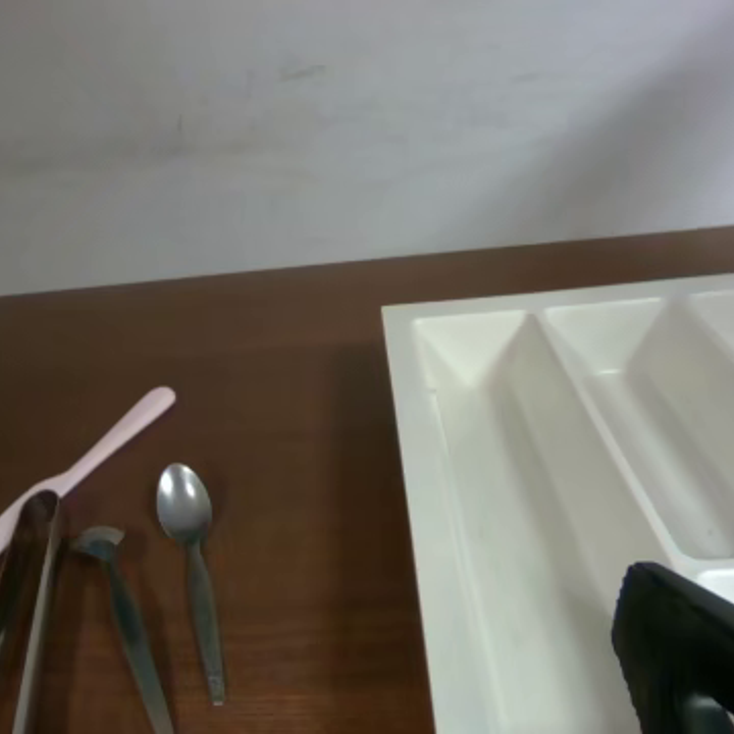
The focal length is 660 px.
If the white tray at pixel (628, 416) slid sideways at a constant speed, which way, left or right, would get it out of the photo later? left
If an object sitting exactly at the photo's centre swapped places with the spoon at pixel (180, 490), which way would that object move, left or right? left
